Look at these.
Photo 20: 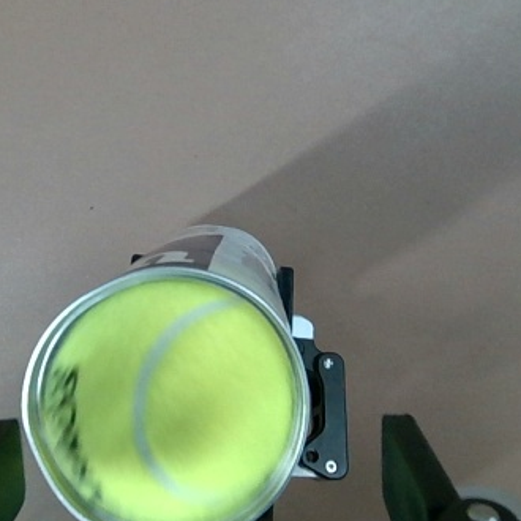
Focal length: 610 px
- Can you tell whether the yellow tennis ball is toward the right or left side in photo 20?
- Left
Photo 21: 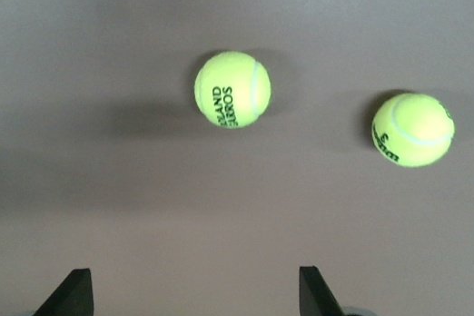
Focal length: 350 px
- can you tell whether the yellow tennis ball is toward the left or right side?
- Right
